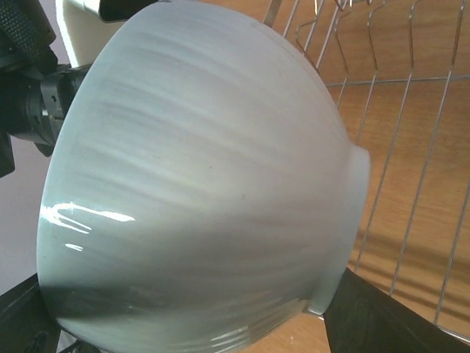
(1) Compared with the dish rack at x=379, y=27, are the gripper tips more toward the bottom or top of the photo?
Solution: The gripper tips are nearer the bottom of the photo than the dish rack at x=379, y=27.
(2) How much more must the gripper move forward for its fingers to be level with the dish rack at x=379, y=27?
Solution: Something like 33.7 cm.
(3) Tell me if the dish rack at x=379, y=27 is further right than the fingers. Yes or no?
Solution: yes
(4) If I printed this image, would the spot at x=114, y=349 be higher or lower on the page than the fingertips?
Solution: In the image, the spot at x=114, y=349 appears lower than the fingertips.
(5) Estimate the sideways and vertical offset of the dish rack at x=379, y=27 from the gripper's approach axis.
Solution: Go 20.6 cm to the right and 4.9 cm up.
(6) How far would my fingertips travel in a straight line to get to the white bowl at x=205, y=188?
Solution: It measures 3.8 cm.
